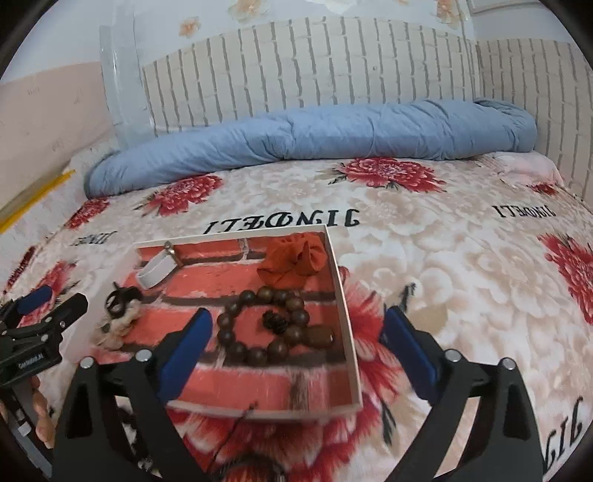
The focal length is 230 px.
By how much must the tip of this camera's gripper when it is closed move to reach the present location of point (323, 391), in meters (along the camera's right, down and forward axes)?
(0.021, 0.087, 0.032)

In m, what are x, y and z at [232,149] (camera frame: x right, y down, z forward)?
(-0.204, -0.292, 0.655)

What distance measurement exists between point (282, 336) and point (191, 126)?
1181 millimetres

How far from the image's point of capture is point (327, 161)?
25.25 inches

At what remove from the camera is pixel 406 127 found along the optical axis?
1.915ft

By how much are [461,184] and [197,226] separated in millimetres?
617

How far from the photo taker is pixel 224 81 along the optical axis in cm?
85.7

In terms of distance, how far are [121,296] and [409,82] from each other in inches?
50.34

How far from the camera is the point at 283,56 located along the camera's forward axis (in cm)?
78.6

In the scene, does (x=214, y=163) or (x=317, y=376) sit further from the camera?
(x=214, y=163)

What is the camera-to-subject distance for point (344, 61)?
0.784 meters

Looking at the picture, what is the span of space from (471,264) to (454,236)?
2.44 inches

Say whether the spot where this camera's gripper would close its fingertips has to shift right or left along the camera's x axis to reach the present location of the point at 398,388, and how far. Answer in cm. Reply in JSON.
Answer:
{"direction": "right", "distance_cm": 8.7}

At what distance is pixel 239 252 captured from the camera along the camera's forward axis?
329 millimetres

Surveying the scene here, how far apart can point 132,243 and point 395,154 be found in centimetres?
74.0

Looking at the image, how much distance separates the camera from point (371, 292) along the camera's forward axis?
0.248 m

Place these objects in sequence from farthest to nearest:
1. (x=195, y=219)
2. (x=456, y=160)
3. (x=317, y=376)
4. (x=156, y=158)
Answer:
(x=156, y=158), (x=456, y=160), (x=195, y=219), (x=317, y=376)

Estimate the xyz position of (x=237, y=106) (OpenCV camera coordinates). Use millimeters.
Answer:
(-290, -659, 937)

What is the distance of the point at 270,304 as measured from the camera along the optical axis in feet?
0.803

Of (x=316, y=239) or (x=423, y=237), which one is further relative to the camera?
(x=423, y=237)

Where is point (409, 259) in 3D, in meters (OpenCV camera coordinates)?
(0.150, 0.021, 0.278)

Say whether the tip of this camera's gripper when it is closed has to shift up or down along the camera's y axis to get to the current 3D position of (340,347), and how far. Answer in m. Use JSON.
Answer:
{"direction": "down", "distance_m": 0.060}

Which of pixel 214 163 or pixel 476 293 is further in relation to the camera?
pixel 214 163

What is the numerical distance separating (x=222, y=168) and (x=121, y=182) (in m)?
0.470

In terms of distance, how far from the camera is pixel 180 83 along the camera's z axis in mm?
840

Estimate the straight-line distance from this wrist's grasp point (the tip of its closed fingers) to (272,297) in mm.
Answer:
116

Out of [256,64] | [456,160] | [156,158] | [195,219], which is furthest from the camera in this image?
[256,64]
